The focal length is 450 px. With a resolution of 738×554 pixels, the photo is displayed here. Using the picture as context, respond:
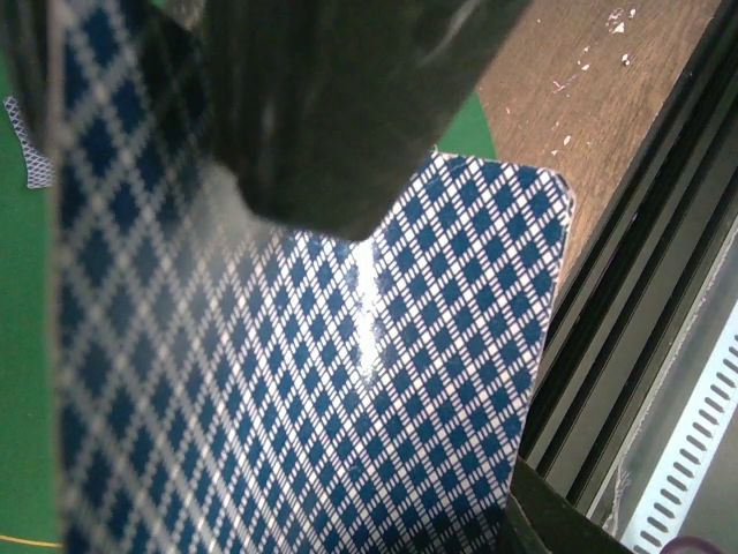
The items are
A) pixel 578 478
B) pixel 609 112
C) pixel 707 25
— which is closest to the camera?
pixel 578 478

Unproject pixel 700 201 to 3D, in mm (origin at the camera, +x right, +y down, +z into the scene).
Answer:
(261, -63, 356)

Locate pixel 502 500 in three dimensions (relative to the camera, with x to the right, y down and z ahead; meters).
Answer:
(0.018, 0.030, 0.061)

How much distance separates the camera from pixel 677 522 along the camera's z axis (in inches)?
12.70

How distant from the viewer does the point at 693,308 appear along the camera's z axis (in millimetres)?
343

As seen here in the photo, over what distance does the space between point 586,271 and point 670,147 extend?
0.432 feet

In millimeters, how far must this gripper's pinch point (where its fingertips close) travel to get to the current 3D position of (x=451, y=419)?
32

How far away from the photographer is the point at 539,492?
0.063 m

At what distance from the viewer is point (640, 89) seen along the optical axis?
360 millimetres

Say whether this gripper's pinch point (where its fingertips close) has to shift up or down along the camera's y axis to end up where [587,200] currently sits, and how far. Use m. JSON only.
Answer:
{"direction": "up", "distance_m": 0.096}

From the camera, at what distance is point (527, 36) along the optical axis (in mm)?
347

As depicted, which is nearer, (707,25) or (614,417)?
(614,417)

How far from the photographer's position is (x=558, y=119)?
344 mm

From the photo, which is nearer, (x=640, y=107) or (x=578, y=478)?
(x=578, y=478)

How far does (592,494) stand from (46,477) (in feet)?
1.136

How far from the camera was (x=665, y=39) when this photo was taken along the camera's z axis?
370mm

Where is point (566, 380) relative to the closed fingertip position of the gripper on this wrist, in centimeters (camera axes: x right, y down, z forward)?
(13.8, 3.7, 22.8)

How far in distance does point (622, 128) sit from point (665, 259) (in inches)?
4.24

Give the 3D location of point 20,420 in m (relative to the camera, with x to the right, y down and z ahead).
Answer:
(-0.203, 0.080, 0.256)

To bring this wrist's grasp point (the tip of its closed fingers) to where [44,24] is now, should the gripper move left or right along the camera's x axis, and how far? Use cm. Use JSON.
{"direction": "left", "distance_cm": 2.7}

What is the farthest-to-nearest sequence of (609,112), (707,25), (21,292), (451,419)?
1. (707,25)
2. (609,112)
3. (21,292)
4. (451,419)

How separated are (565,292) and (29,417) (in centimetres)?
35.4

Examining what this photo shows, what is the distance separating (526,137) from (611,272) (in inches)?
4.75

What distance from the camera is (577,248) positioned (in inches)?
13.19

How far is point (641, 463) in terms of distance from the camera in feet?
1.057

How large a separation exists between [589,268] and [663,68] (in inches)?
7.24
